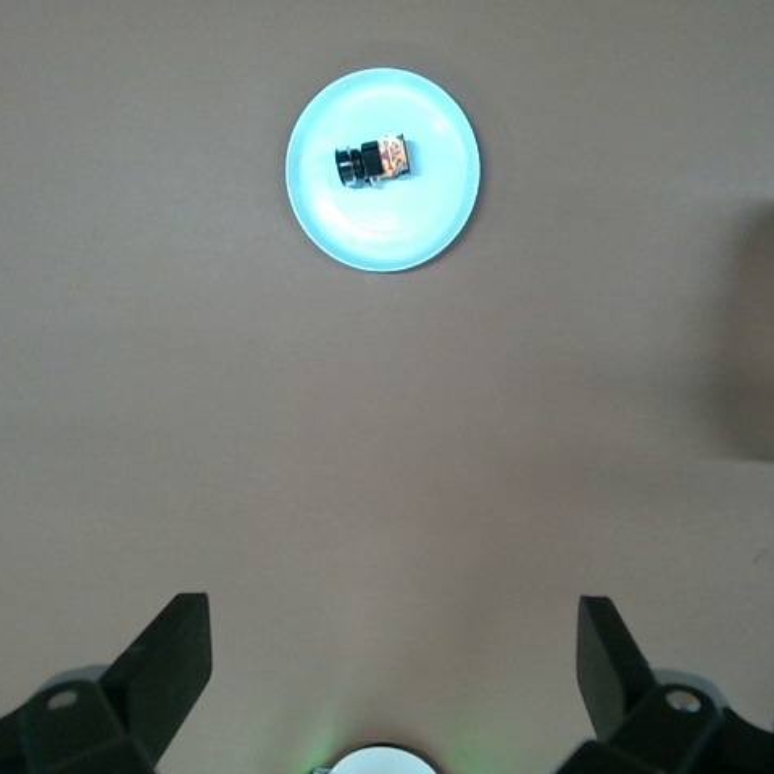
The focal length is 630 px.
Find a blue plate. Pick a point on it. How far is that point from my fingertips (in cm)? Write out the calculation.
Where the fingertips would meet: at (394, 630), depth ≈ 16.4 cm
Blue plate: at (391, 224), depth ≈ 61.2 cm
Forward = object depth − fingertip depth = 61.2 − 16.4 = 44.8 cm
Right of the fingertips ≈ -3.2 cm
Down from the fingertips ≈ -22.8 cm
Distance = √(forward² + right² + down²) = √(44.8² + (-3.2)² + (-22.8)²) = 50.4 cm
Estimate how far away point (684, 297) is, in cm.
61.0
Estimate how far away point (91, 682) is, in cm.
10.9
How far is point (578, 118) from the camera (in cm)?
58.9
